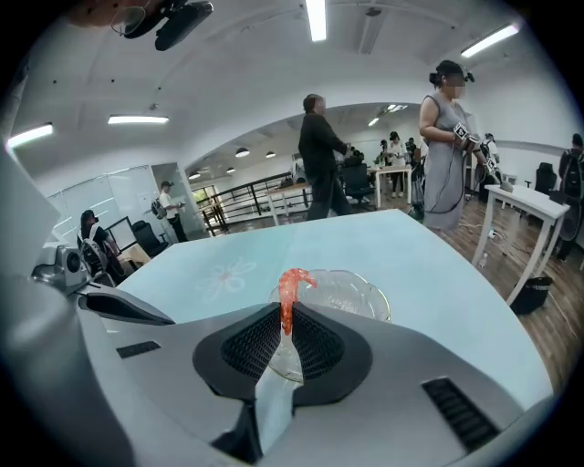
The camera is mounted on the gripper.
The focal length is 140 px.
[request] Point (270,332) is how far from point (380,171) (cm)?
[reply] 278.6
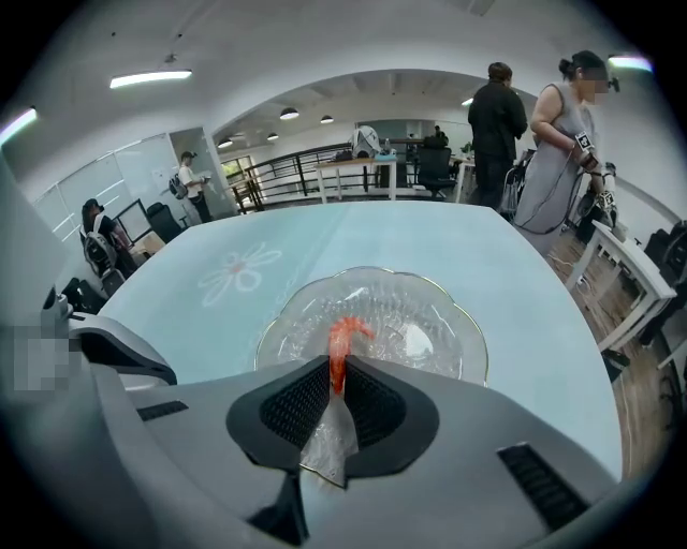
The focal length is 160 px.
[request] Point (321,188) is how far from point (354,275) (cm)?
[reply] 205.2
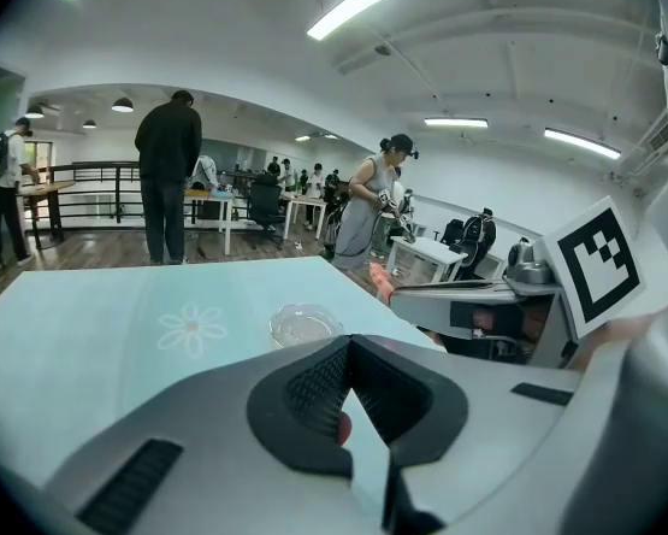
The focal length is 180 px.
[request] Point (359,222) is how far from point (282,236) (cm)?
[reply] 193.6
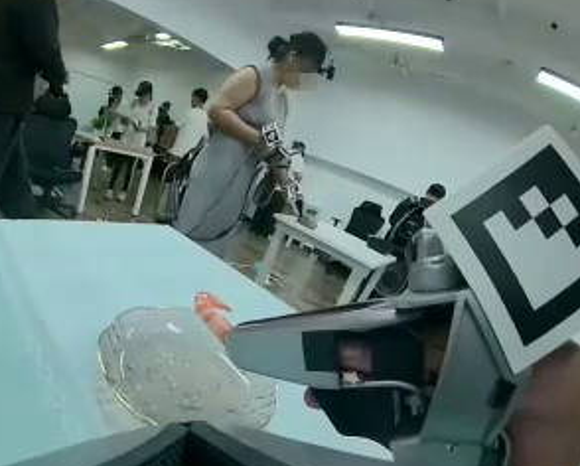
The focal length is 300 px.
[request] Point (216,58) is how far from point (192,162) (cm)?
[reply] 280.5
